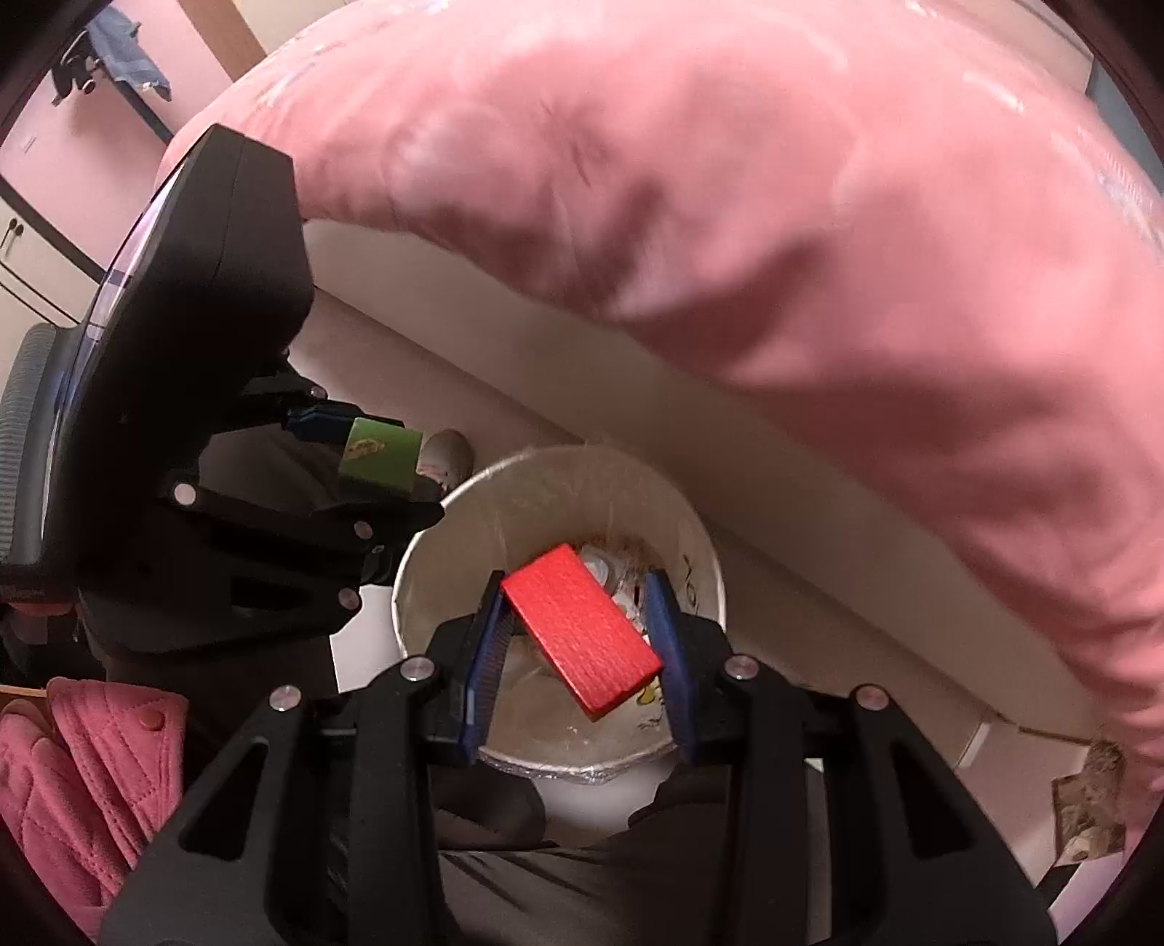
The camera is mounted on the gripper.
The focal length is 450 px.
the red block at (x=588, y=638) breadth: 20 millimetres
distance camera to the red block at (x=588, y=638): 97 millimetres
